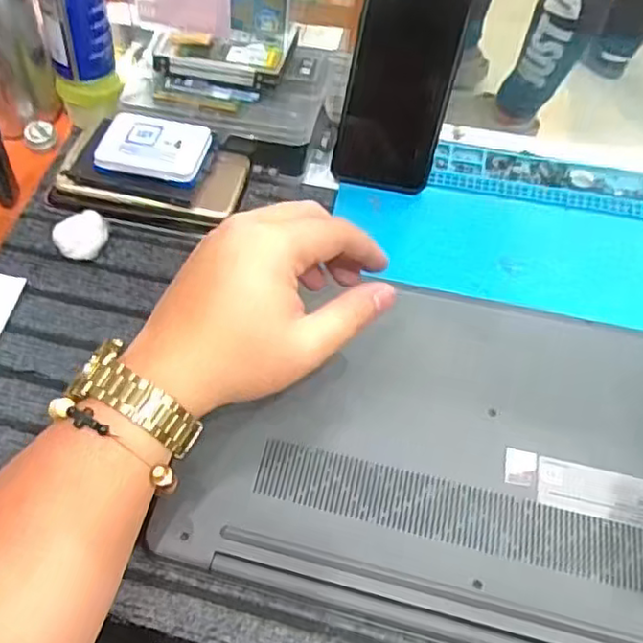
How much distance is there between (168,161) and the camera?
48.4 cm

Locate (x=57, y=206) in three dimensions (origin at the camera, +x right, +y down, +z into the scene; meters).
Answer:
(-0.211, -0.091, 0.500)

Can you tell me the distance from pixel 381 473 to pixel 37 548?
19.6cm

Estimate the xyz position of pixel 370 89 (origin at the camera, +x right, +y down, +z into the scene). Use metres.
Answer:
(0.032, -0.172, 0.522)

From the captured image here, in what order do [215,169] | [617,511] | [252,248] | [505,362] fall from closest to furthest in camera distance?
[252,248], [617,511], [505,362], [215,169]

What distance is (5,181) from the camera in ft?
1.626

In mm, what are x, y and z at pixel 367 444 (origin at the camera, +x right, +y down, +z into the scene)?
(25, 74, 389)

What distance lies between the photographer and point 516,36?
1884mm

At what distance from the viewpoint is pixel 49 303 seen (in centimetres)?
44.9

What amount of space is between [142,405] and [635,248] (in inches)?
15.82

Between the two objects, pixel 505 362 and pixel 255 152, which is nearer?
pixel 505 362

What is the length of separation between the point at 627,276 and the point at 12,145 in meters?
0.501

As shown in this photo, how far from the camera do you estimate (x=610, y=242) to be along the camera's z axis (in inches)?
21.15

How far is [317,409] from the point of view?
1.301 feet

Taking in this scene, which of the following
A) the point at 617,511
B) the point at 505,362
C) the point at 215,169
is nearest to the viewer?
the point at 617,511

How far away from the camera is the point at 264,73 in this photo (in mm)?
506

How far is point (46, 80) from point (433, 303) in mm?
389

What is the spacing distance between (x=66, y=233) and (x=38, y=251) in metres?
0.038

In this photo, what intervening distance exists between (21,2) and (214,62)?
0.165 m

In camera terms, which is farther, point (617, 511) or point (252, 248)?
point (617, 511)

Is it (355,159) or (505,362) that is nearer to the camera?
(505,362)

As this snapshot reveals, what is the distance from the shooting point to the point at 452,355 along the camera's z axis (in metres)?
0.428

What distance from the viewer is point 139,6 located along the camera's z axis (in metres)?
0.520
